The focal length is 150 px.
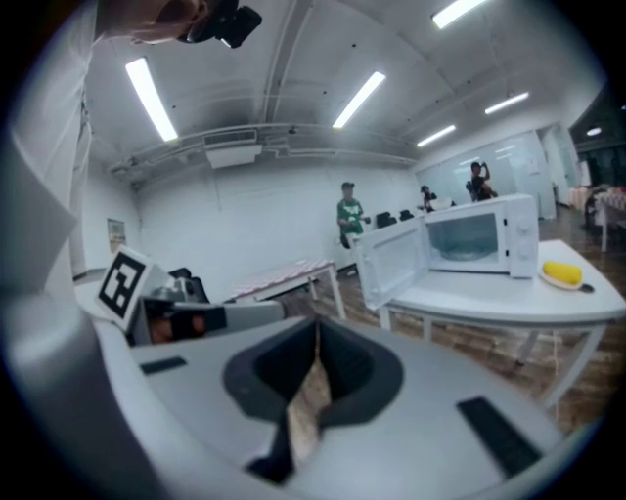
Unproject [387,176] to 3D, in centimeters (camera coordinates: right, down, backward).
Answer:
(239.2, -233.1, -442.3)

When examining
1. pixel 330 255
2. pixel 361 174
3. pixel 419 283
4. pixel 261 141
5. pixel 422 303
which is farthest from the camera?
pixel 361 174

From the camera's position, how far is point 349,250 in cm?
356.4

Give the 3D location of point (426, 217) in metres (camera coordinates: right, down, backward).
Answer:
(0.457, -0.116, -0.524)

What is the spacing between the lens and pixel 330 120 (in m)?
3.03

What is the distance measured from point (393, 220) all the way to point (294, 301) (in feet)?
9.24

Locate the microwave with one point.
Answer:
[480,240]

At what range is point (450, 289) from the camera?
0.39 m

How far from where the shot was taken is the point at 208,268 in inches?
95.12

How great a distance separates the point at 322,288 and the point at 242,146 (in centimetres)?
299.6

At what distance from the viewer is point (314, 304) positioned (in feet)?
7.27

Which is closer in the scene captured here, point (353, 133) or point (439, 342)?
point (439, 342)

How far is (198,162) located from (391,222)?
14.707 ft

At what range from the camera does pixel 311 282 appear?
241.4 cm

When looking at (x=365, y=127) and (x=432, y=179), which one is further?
(x=432, y=179)

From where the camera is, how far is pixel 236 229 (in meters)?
2.66

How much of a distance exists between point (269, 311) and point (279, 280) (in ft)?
3.95

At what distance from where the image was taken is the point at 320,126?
2321 mm
